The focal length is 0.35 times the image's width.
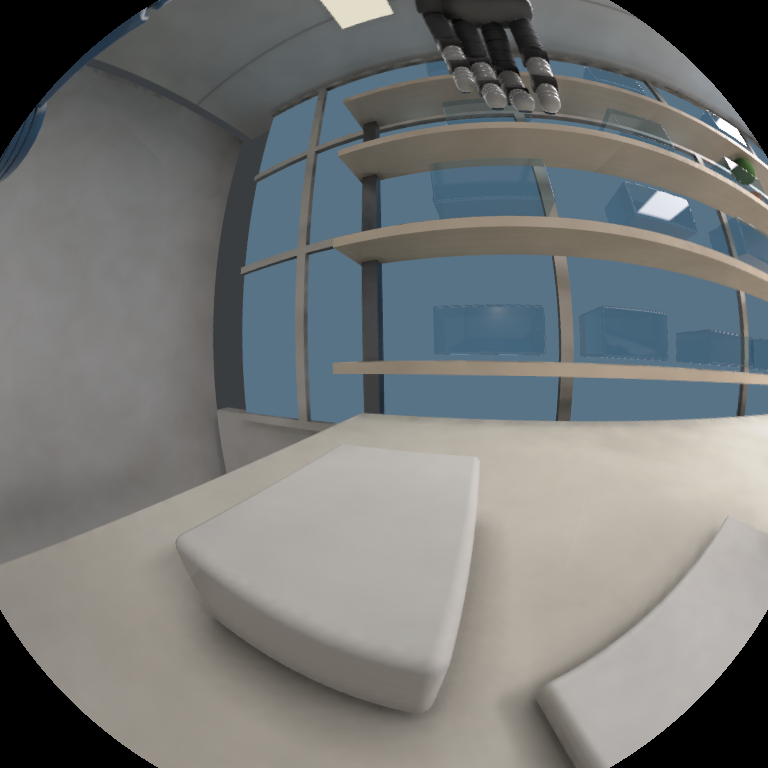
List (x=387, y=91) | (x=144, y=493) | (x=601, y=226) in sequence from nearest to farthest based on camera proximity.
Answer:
(x=601, y=226), (x=387, y=91), (x=144, y=493)

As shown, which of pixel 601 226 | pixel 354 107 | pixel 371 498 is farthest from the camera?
pixel 354 107

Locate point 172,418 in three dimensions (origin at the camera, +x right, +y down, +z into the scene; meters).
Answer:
(-1.347, 0.220, 1.332)

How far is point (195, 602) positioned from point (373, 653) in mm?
171

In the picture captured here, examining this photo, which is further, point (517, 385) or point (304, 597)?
point (517, 385)

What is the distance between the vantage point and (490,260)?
2.877 ft

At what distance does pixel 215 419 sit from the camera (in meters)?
1.671

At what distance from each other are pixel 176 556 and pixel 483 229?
0.877 metres

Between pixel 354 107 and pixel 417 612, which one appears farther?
pixel 354 107

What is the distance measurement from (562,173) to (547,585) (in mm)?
1333

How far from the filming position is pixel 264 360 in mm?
1301

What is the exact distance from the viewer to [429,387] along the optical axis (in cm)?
101.4

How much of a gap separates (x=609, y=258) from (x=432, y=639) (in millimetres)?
1074

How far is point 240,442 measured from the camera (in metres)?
1.476

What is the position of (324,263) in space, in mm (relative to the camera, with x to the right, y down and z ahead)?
(-271, -550, 1121)

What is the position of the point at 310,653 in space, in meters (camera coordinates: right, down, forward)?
(-0.032, 0.116, 0.071)

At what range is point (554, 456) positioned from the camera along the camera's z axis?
1.340ft

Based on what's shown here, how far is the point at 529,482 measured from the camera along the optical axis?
1.081 feet

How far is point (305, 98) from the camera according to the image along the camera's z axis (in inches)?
41.10

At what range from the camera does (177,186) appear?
1.083 meters

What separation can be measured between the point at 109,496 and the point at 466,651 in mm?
1816

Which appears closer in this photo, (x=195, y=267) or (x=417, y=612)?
(x=417, y=612)

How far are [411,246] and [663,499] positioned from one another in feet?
2.859
